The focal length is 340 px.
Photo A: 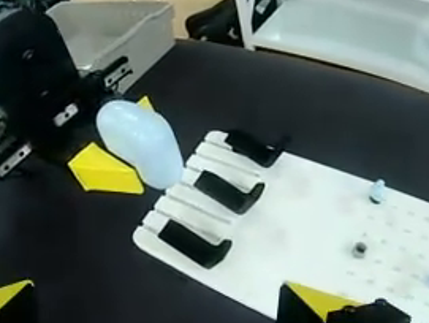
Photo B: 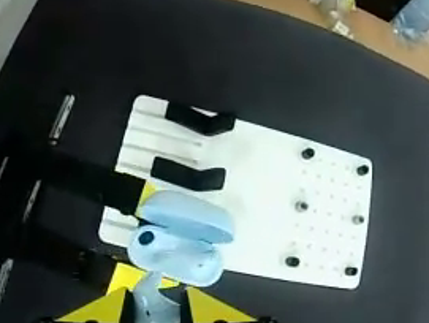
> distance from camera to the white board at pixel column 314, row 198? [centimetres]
around 36.4 cm
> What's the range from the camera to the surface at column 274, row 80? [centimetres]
around 39.7 cm
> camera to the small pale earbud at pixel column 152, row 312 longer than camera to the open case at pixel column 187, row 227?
no
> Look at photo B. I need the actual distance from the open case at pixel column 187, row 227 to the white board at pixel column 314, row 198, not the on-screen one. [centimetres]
around 24.0 cm
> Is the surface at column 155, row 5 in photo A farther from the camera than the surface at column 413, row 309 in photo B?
yes
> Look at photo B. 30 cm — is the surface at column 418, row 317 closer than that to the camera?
no
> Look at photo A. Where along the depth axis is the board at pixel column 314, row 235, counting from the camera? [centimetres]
around 28.7 cm
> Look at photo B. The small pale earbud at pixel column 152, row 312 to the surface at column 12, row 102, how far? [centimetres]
around 32.0 cm
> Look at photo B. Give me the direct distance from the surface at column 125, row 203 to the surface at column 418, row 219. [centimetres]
around 41.0 cm
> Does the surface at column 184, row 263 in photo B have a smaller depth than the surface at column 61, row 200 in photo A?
yes
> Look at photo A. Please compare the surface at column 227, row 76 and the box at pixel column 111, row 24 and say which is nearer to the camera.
the surface at column 227, row 76
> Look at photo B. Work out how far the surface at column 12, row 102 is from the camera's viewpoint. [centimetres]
around 31.8 cm
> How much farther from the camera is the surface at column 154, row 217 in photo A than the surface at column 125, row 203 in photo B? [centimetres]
15.6 cm
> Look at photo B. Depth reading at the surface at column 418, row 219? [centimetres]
around 40.1 cm
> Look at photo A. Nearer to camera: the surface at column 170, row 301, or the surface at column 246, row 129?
the surface at column 170, row 301
